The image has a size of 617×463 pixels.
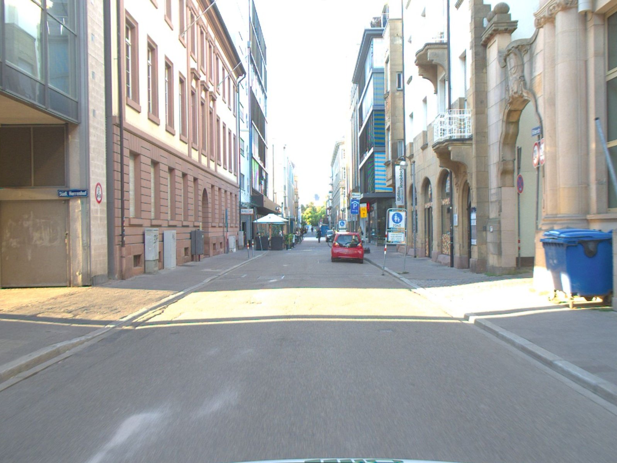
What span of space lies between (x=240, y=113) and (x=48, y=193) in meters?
36.2

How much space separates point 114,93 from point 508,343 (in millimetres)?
14710

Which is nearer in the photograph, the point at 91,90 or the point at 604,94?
the point at 604,94

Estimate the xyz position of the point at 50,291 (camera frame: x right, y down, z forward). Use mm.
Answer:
(-6680, 1478, 16297)

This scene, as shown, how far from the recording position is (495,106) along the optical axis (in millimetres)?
19157

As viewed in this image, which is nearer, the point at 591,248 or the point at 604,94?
the point at 591,248

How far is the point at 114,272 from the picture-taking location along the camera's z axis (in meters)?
19.1

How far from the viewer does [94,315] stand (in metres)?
12.4

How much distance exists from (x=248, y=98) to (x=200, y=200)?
26566 millimetres

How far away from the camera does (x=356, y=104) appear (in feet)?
246

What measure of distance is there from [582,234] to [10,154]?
14.5 metres

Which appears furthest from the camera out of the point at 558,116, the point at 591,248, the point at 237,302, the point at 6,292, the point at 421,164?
the point at 421,164

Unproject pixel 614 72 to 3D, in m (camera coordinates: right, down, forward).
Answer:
(5.99, -2.97, 12.05)

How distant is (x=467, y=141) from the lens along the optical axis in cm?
2038

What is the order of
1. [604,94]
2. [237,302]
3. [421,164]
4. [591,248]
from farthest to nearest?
[421,164] > [237,302] > [604,94] > [591,248]

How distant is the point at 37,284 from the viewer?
17.2 metres

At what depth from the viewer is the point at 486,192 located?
65.2ft

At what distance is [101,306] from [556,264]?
933cm

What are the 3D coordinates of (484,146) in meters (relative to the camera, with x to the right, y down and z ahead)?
(5.67, -2.59, 19.92)

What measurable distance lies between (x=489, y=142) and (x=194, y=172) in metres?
16.3

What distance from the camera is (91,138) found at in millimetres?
17175

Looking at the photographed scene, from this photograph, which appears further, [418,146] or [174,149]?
[418,146]

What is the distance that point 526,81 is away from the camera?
16316 mm
